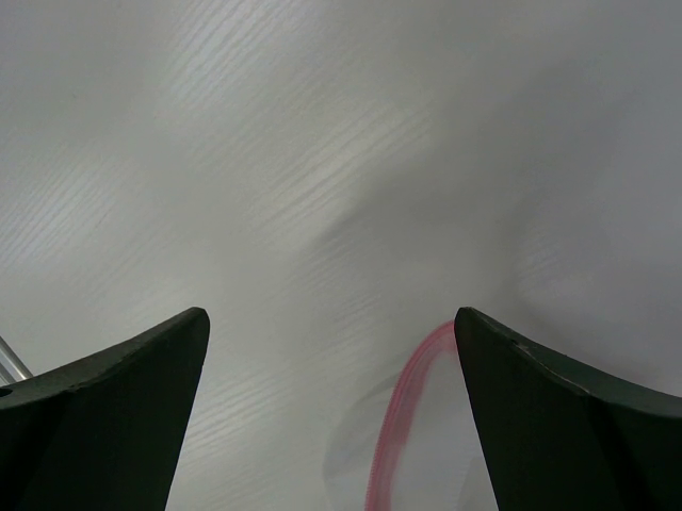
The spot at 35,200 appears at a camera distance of 23.7 centimeters.
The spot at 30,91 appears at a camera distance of 21.6 centimeters.
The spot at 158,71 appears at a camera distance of 19.6 centimeters.
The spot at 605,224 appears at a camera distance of 16.9 centimeters.
